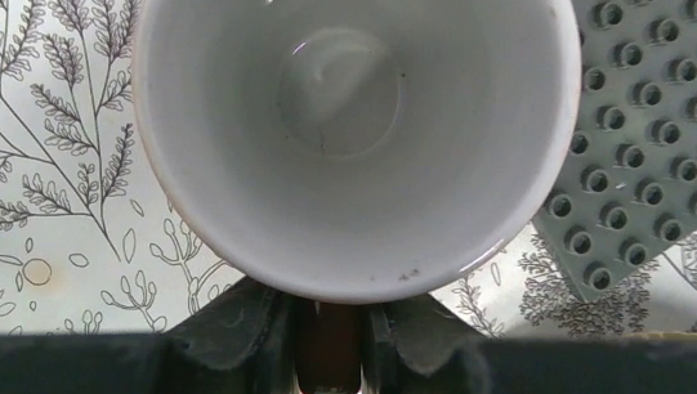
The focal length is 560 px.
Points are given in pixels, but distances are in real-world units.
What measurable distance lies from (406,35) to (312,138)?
40 millimetres

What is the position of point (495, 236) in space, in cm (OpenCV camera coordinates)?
(2.3, 0.6, 8.8)

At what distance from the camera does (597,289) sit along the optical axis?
7.90 inches

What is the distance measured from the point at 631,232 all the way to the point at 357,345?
0.14 m

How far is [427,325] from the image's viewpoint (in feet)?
0.27

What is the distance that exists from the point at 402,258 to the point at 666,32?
158mm

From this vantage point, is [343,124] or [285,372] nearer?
[285,372]

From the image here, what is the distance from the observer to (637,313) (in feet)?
0.72

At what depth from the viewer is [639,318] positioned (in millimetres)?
221

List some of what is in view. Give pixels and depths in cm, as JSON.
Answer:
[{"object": "grey studded baseplate", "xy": [693, 89], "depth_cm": 19.8}, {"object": "pink cup", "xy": [345, 76], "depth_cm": 14.0}]

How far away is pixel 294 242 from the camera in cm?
9.2

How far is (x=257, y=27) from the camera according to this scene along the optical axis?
0.11 meters

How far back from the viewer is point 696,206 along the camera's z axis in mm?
202

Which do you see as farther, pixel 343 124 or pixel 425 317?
pixel 343 124

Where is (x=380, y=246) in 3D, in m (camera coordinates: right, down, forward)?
(0.005, 0.008, 0.095)

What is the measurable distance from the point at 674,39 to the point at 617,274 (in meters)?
0.09

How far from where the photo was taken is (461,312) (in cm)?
20.8

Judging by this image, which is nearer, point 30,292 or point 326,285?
point 326,285
